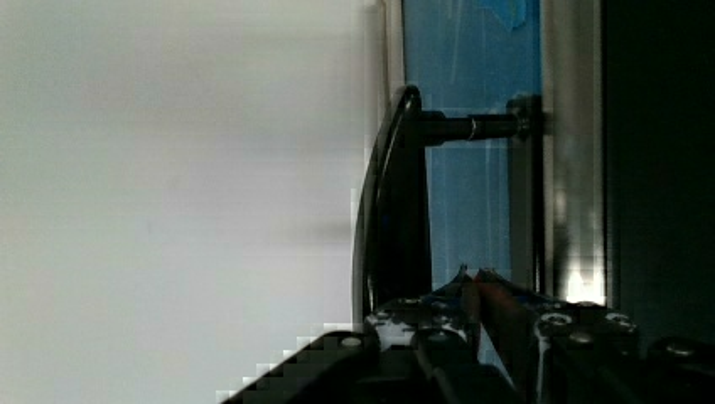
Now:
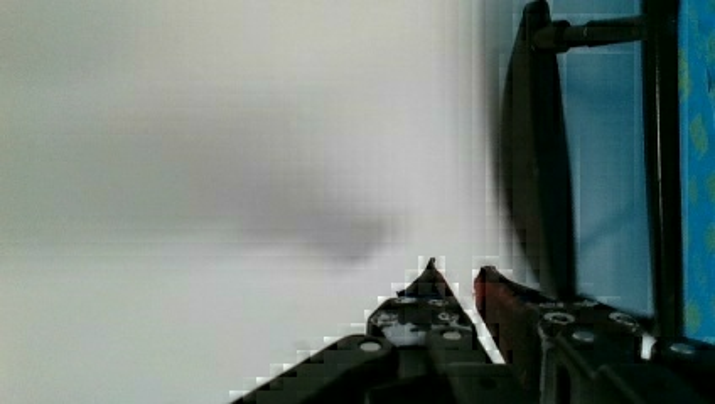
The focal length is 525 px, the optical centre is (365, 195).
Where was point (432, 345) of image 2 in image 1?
on the gripper
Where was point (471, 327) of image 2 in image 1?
on the gripper
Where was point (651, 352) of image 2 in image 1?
on the gripper
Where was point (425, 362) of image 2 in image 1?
on the gripper
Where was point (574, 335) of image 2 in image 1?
on the gripper
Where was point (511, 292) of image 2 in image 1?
on the gripper
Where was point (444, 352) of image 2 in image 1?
on the gripper
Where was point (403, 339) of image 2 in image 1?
on the gripper
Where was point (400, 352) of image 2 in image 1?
on the gripper
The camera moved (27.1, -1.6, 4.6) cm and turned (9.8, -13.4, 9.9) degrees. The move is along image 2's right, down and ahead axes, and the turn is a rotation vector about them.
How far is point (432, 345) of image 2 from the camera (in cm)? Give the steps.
Same point in image 1: it moves with the camera, so can't triangulate
Estimated depth ≈ 11.0 cm
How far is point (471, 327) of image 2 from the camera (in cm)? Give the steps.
Same point in image 1: it moves with the camera, so can't triangulate
Estimated depth ≈ 12.0 cm
